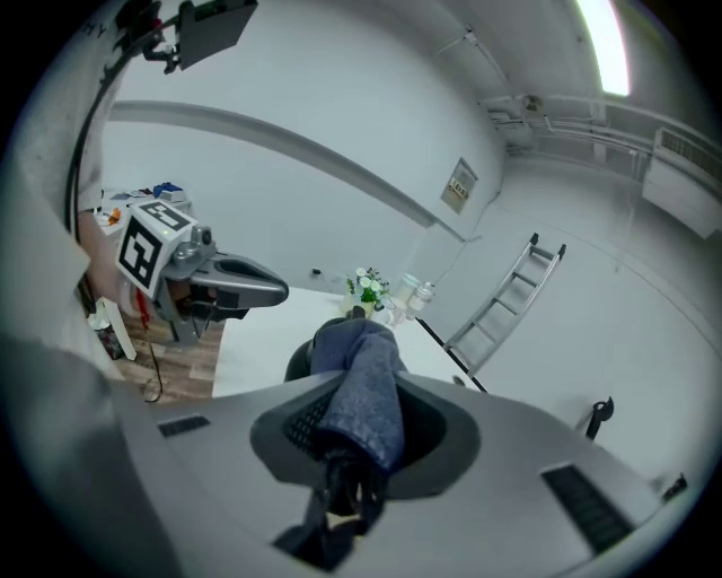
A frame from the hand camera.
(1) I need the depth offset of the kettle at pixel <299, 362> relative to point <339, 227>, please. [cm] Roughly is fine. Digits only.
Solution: -138
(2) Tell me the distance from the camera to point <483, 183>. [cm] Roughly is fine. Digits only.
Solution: 179
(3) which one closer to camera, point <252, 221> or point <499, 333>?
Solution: point <252, 221>
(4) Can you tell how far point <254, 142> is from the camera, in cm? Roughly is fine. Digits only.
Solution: 93
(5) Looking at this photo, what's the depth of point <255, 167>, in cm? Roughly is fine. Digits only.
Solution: 104
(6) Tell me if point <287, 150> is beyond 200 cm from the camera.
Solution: No.
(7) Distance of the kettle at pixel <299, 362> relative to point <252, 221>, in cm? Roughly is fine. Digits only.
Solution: 152
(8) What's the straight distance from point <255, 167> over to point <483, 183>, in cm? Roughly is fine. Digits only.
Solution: 256
